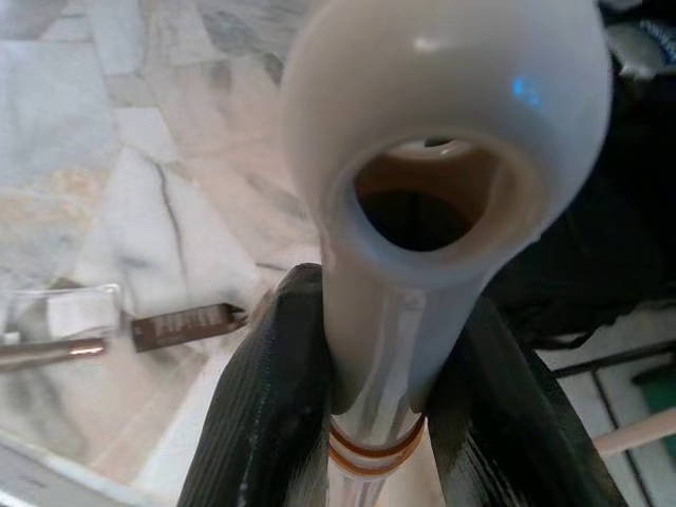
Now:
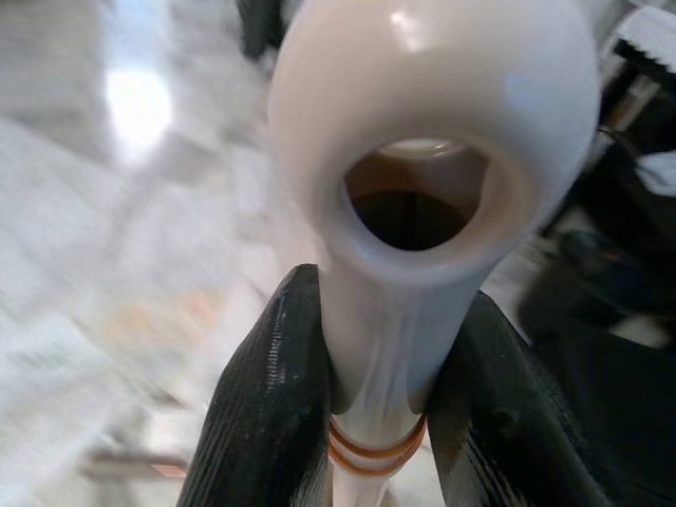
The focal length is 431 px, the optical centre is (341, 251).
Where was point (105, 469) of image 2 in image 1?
[12, 361]
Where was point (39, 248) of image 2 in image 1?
out of view
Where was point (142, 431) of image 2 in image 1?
[45, 318]
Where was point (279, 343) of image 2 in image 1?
on the gripper
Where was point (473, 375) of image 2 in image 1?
on the gripper
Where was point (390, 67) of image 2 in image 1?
moved
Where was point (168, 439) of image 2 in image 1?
[78, 322]
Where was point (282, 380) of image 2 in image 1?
on the gripper
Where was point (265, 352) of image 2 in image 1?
on the gripper
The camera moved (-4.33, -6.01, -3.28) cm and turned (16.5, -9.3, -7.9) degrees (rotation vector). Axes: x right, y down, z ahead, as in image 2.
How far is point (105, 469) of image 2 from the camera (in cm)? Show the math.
In image 1: (12, 361)
Lens distortion: small
With the camera's turn undone = (12, 361) rotated by (-16.5, 9.3, 7.9) degrees = (66, 442)
Disparity in x = 66 - 105 = -39 px
Pixels from centre = 66 - 341 = -275 px
Depth = (focal length * move right - pixels from centre * move ahead) / disparity = (431 * (-4.33) - (-275) * (-3.28)) / (-39) = (-1866.23 - 902) / (-39) = -2768.23 / (-39) = 71.0 cm
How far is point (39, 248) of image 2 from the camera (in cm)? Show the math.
In image 1: out of view, so can't triangulate
Depth by eye: about 93.7 cm
